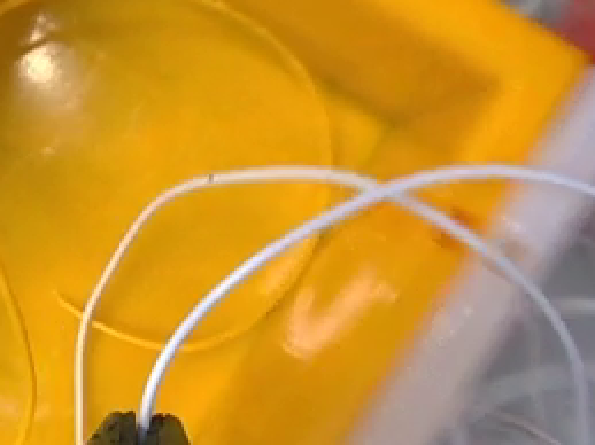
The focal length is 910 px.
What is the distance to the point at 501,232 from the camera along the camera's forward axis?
0.155 meters

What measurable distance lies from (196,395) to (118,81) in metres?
0.080

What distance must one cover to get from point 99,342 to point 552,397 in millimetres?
116

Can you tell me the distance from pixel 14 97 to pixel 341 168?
82 mm

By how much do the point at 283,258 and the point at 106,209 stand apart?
4.5 centimetres

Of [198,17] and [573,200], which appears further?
[198,17]

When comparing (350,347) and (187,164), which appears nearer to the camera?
(350,347)

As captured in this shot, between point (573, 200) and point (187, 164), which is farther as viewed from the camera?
point (187, 164)

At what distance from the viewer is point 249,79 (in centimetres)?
22.5

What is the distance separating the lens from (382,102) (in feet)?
0.694

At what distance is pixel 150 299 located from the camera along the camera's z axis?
22.3cm

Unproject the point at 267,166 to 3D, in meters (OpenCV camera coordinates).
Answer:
(-0.008, -0.014, 0.226)

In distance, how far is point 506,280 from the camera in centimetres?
15.5

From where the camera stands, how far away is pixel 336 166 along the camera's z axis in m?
0.229

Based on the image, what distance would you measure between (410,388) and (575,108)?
53 millimetres

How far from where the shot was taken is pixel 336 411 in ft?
0.514

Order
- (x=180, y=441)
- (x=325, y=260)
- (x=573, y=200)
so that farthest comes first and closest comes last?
(x=325, y=260), (x=573, y=200), (x=180, y=441)

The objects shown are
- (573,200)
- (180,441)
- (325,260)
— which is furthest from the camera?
(325,260)

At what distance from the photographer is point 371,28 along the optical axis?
0.168m

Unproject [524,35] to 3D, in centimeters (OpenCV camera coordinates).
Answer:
(3.6, -3.0, 15.6)

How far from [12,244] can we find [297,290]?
0.235ft

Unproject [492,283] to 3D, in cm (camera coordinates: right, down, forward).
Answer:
(3.2, 1.0, 15.5)

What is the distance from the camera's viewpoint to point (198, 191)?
22.4 centimetres
